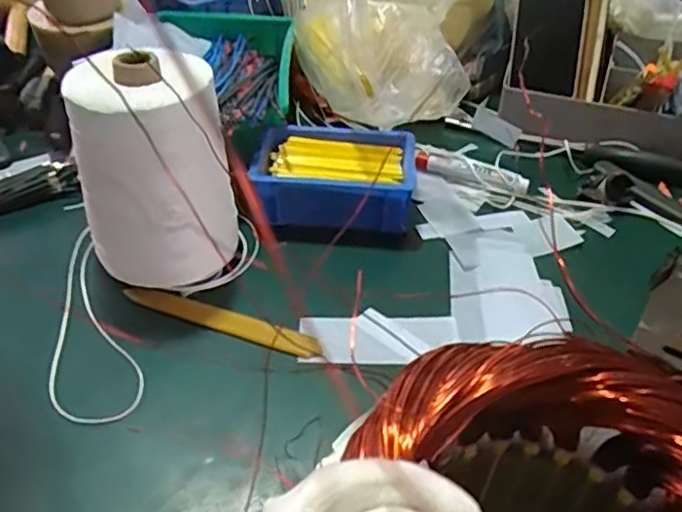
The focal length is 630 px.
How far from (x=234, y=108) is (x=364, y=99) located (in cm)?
15.2

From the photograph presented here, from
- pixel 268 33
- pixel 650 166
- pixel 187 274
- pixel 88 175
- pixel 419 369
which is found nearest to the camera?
pixel 419 369

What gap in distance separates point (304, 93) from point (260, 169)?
0.228 m

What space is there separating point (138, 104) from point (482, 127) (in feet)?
1.505

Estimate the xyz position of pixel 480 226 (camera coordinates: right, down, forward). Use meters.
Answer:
(0.129, -0.028, 0.583)

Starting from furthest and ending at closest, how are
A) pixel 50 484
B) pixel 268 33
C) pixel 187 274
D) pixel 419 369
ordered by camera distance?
pixel 268 33 > pixel 187 274 > pixel 50 484 > pixel 419 369

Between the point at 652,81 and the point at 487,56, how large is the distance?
19.8 cm

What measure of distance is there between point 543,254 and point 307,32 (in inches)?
13.47

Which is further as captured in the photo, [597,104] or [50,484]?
[597,104]

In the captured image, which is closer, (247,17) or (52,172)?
(52,172)

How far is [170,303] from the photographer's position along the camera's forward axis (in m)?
0.505

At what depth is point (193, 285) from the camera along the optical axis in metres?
0.512

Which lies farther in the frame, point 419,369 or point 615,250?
point 615,250

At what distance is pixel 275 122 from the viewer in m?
0.614

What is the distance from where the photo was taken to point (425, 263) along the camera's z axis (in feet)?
1.822

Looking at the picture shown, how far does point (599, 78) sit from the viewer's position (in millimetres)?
667

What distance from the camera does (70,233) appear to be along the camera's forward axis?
553 millimetres

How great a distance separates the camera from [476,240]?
22.27 inches

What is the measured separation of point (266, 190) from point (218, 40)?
0.291 metres

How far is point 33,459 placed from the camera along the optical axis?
1.291ft

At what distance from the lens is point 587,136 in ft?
2.221

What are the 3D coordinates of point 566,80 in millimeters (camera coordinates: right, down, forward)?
(240, -187, 667)

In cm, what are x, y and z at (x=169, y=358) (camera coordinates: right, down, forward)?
(-12.8, 7.7, 47.1)
